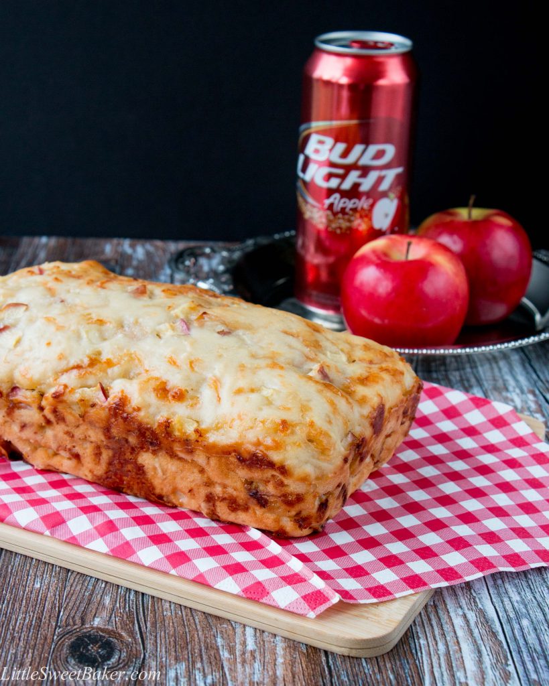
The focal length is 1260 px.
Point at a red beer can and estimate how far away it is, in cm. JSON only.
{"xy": [351, 154], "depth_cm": 70.2}
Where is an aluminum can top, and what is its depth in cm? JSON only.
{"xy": [363, 43], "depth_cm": 69.5}
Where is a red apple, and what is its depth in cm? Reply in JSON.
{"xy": [485, 257], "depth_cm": 70.5}
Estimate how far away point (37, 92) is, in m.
0.874
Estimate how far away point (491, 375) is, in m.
0.683
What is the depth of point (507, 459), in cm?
58.2
